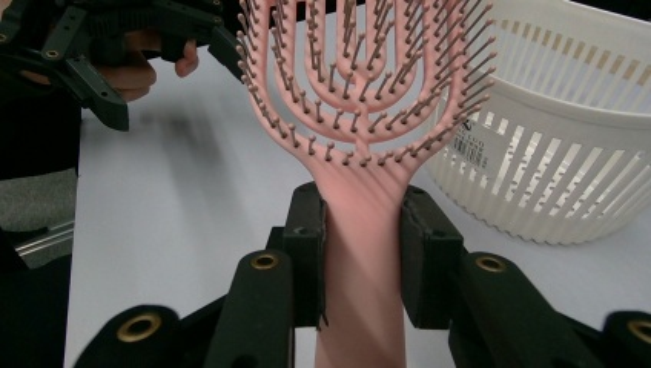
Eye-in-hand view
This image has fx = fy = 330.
Pick the nearer of the brush handle at 361,230 and the basket at 555,154. Use a full sentence. In this photo, of the brush handle at 361,230 and the basket at 555,154, the one closer to the camera is the brush handle.
How far away does the spot at pixel 149,22 sit from the point where this was shot? Answer in centimetres. Use a full sentence. From the lens, the spot at pixel 149,22 is about 23.6 centimeters away.
What is the depth value of the spot at pixel 261,29? Answer in centimetres. Use a full sentence. The photo places the spot at pixel 261,29 at a depth of 8.8 centimeters.
